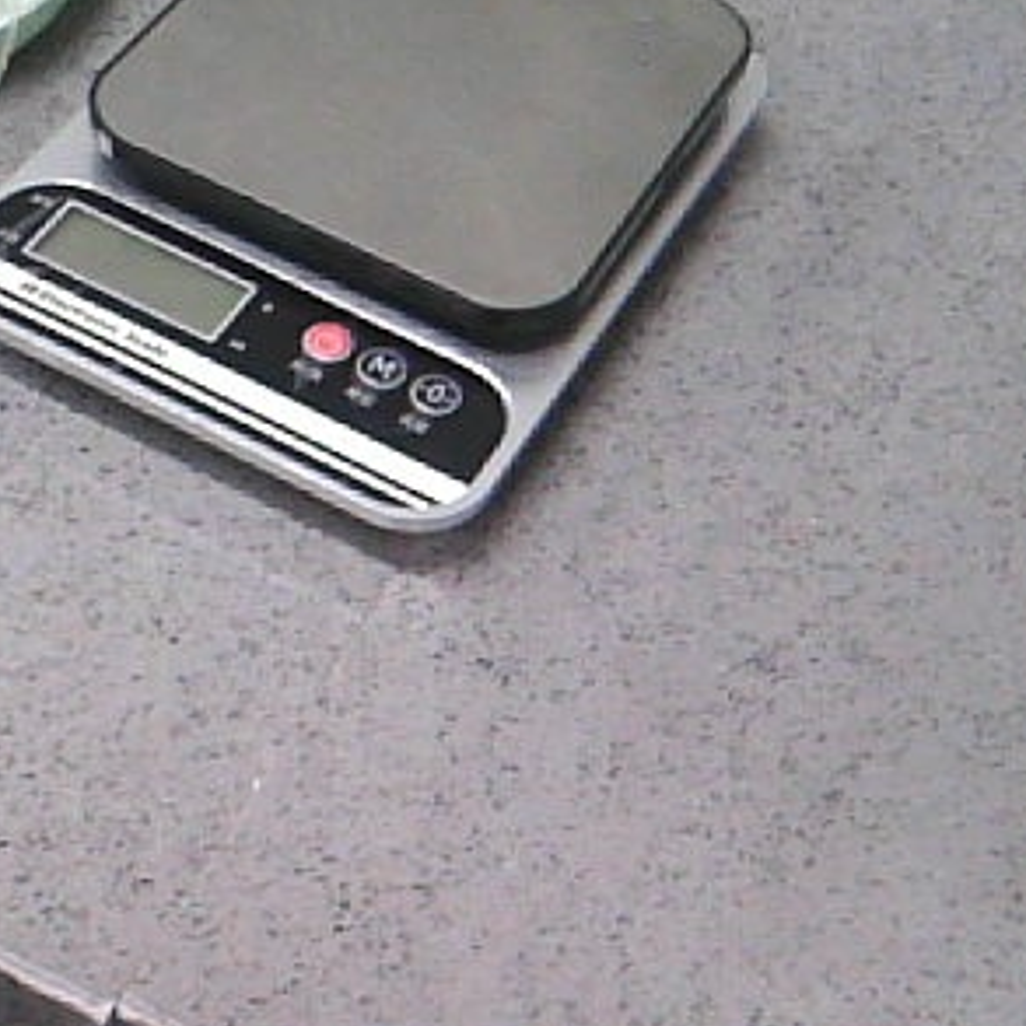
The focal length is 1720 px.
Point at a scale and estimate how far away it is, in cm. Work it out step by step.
Location: (344, 218)
Edges: (153, 29), (605, 336)
Span in pixels = √((605 - 153)² + (336 - 29)²) = 546 px
Real span ≈ 14.1 cm
Depth = focal length × real span / span in pixels = 1720 × 14.1 / 546 = 44.4 cm
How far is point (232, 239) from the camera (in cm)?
42.4
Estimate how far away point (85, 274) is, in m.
0.416
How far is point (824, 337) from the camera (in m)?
0.452
